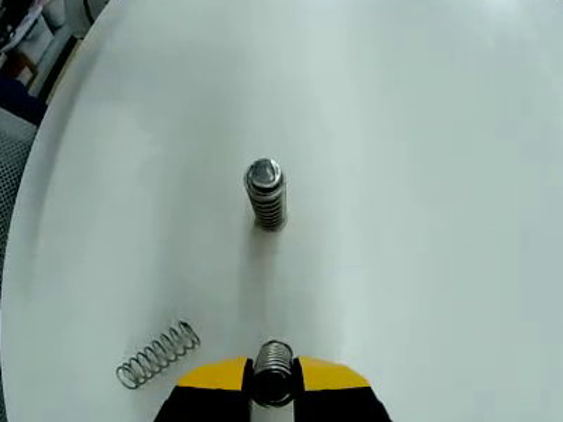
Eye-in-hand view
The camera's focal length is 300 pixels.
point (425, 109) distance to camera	184 mm
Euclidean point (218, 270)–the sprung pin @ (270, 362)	66 mm
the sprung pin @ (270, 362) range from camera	100 mm
